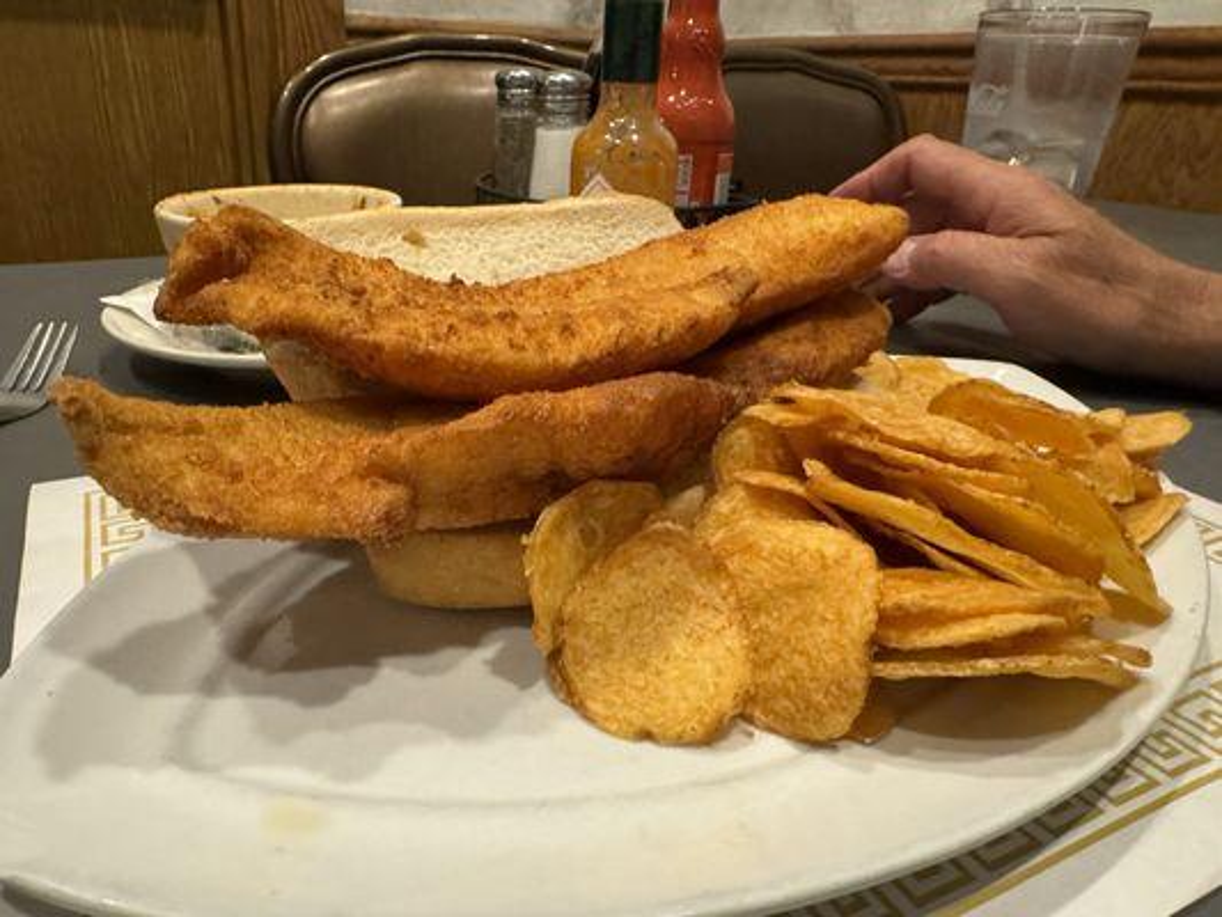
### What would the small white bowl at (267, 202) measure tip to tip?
11.2 cm

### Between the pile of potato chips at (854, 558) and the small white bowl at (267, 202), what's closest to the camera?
the pile of potato chips

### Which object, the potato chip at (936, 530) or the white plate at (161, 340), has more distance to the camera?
the white plate

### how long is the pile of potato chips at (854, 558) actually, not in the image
17.7 cm

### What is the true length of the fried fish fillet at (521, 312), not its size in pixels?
21.3 cm

